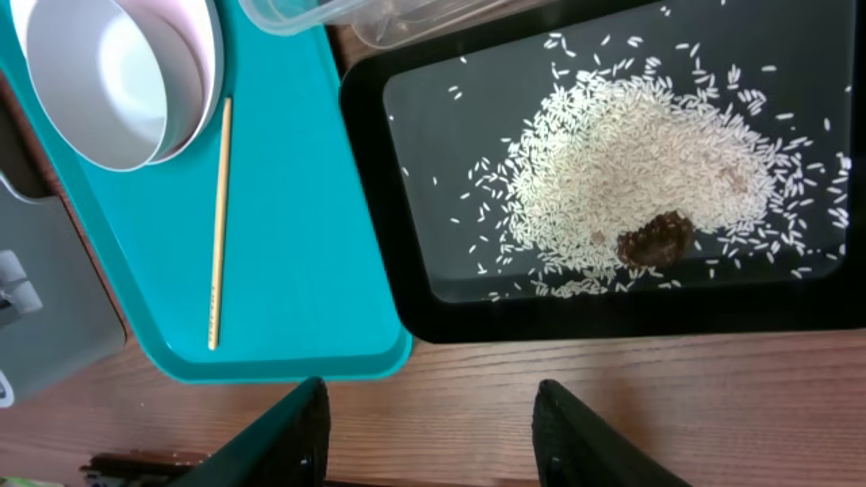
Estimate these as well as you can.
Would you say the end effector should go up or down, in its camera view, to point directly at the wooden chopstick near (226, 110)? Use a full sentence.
For the fingers to point right at the wooden chopstick near (226, 110), the wrist-cam view says move up.
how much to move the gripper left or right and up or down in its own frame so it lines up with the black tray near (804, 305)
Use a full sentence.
The in-plane displacement from the gripper axis to the black tray near (804, 305) amounts to 210 mm right and 63 mm down.
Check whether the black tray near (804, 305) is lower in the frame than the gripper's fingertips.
No.
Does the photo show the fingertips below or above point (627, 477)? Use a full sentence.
In the photo, the fingertips are above point (627, 477).
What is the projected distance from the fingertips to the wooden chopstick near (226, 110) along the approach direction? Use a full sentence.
Ignoring sideways offset, the wooden chopstick near (226, 110) is ahead of the fingertips along the gripper's pointing direction by 262 mm.
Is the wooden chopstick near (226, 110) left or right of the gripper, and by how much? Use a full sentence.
The horizontal offset in the image from the tool tip to the wooden chopstick near (226, 110) is 152 mm left.
